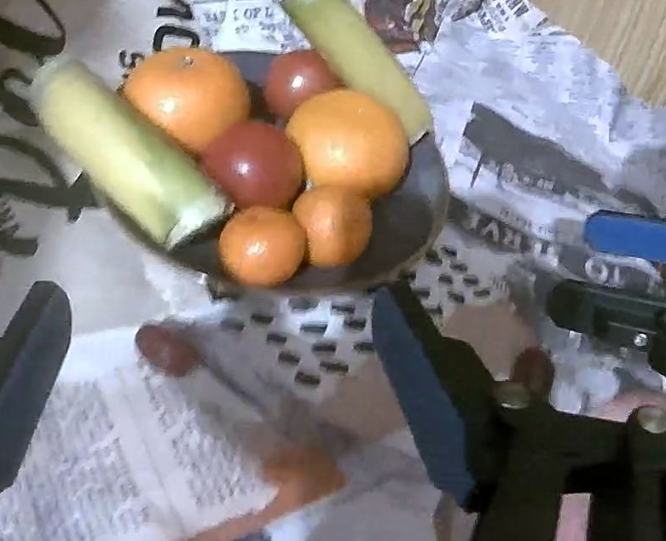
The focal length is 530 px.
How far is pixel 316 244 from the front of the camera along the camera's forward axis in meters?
0.224

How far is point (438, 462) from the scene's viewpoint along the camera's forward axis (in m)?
0.087

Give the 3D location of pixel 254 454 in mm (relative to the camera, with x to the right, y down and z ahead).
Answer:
(-26, 70, 187)

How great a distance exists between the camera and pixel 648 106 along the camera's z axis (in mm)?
366

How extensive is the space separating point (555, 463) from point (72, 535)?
0.150 meters

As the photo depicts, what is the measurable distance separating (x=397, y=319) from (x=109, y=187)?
0.151 meters

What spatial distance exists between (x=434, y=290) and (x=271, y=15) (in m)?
0.278

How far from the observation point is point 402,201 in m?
0.278

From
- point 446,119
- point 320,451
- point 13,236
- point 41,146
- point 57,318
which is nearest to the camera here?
point 57,318

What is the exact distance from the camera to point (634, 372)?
23.4 centimetres

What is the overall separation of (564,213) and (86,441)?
0.296m

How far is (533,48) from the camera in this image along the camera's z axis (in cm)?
46.1

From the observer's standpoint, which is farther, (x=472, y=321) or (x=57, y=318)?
(x=472, y=321)

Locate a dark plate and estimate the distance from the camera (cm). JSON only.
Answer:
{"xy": [424, 201], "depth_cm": 27.5}

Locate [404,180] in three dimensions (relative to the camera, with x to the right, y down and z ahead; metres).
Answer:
(0.040, -0.049, 0.288)

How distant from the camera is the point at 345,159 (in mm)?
242

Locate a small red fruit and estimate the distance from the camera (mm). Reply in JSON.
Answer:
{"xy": [168, 348], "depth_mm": 195}

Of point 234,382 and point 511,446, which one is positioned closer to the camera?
point 511,446

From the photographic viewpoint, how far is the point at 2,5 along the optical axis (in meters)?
0.213
